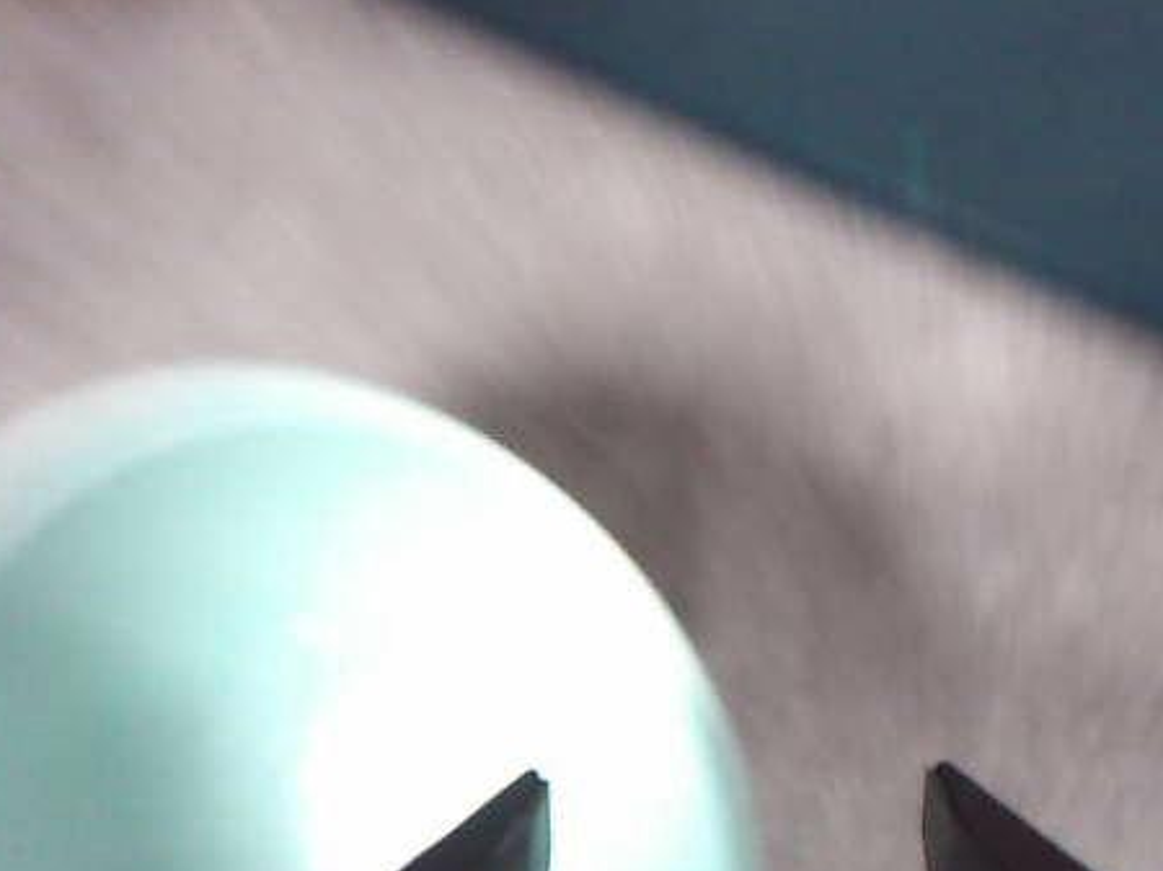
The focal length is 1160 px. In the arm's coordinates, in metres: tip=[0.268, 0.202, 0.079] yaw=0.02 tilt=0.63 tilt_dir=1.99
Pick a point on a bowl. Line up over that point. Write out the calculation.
Bowl: at (197, 737)
Where the gripper would land: (833, 796)
Offset right in the image ≈ -0.091 m
Offset up in the image ≈ 0.009 m
Image right, in the arm's axes = (cos(yaw), sin(yaw)) = (cos(0.02), sin(0.02)) = (1.000, 0.020)
Image up, in the arm's axes = (-sin(yaw), cos(yaw)) = (-0.020, 1.000)
Move = offset right · image right + offset up · image up = -0.091 · (1.000, 0.020) + 0.009 · (-0.020, 1.000) = (-0.091, 0.007) m
New position = tip + move = (0.268, 0.202) + (-0.091, 0.007) = (0.177, 0.209) m
Length of the move = √((-0.091)² + 0.007²) = 0.091 m
Lined up before moving (within 0.02 m)? 0.091 ≥ 0.02, so no
